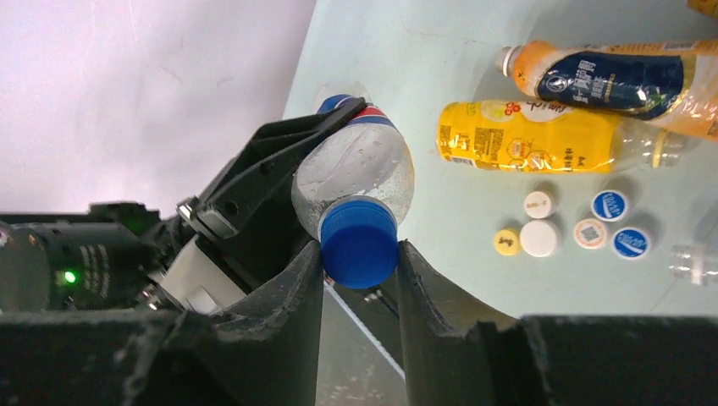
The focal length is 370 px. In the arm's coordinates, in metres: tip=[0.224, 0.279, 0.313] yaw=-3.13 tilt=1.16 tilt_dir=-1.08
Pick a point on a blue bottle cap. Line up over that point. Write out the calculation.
Blue bottle cap: pixel (357, 228)
Going straight down, the gripper lands at: (586, 234)
Error right in the image ≈ 0.016 m (as if seen from straight overhead; perspective puts the point's pixel left of the landing spot)
Error up in the image ≈ 0.008 m
Image right, in the arm's axes = (cos(yaw), sin(yaw)) = (cos(-3.13), sin(-3.13)) = (-1.000, -0.012)
Image up, in the arm's axes = (-sin(yaw), cos(yaw)) = (0.012, -1.000)
Move = error right × image right + error up × image up = 0.016 × (-1.000, -0.012) + 0.008 × (0.012, -1.000) = (-0.016, -0.008) m
New position = tip + move = (0.224, 0.279) + (-0.016, -0.008) = (0.208, 0.271) m
Length of the move = √((-0.016)² + (-0.008)²) = 0.018 m
Lined up before moving (within 0.02 m)? 0.018 < 0.02, so yes
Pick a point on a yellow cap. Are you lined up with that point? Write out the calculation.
Yellow cap: pixel (507, 244)
Going straight down, the gripper lands at: (586, 234)
Error right in the image ≈ -0.080 m
Error up in the image ≈ -0.012 m
Image right, in the arm's axes = (cos(yaw), sin(yaw)) = (cos(-3.13), sin(-3.13)) = (-1.000, -0.012)
Image up, in the arm's axes = (-sin(yaw), cos(yaw)) = (0.012, -1.000)
Move = error right × image right + error up × image up = -0.080 × (-1.000, -0.012) + (-0.012) × (0.012, -1.000) = (0.080, 0.013) m
New position = tip + move = (0.224, 0.279) + (0.080, 0.013) = (0.304, 0.292) m
Length of the move = √(0.080² + 0.013²) = 0.081 m
Lined up (within 0.02 m)? 0.081 ≥ 0.02, so no
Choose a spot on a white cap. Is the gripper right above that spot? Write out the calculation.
White cap: pixel (539, 232)
Going straight down, the gripper lands at: (586, 234)
Error right in the image ≈ -0.044 m
Error up in the image ≈ 0.002 m
Image right, in the arm's axes = (cos(yaw), sin(yaw)) = (cos(-3.13), sin(-3.13)) = (-1.000, -0.012)
Image up, in the arm's axes = (-sin(yaw), cos(yaw)) = (0.012, -1.000)
Move = error right × image right + error up × image up = -0.044 × (-1.000, -0.012) + 0.002 × (0.012, -1.000) = (0.044, -0.001) m
New position = tip + move = (0.224, 0.279) + (0.044, -0.001) = (0.268, 0.278) m
Length of the move = √(0.044² + (-0.001)²) = 0.044 m
Lined up (within 0.02 m)? 0.044 ≥ 0.02, so no
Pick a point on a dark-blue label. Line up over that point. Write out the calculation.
Dark-blue label: pixel (624, 84)
Going straight down, the gripper lands at: (586, 234)
Error right in the image ≈ 0.045 m
Error up in the image ≈ 0.121 m
Image right, in the arm's axes = (cos(yaw), sin(yaw)) = (cos(-3.13), sin(-3.13)) = (-1.000, -0.012)
Image up, in the arm's axes = (-sin(yaw), cos(yaw)) = (0.012, -1.000)
Move = error right × image right + error up × image up = 0.045 × (-1.000, -0.012) + 0.121 × (0.012, -1.000) = (-0.044, -0.122) m
New position = tip + move = (0.224, 0.279) + (-0.044, -0.122) = (0.180, 0.157) m
Length of the move = √((-0.044)² + (-0.122)²) = 0.130 m
Lined up before moving (within 0.02 m)? 0.130 ≥ 0.02, so no
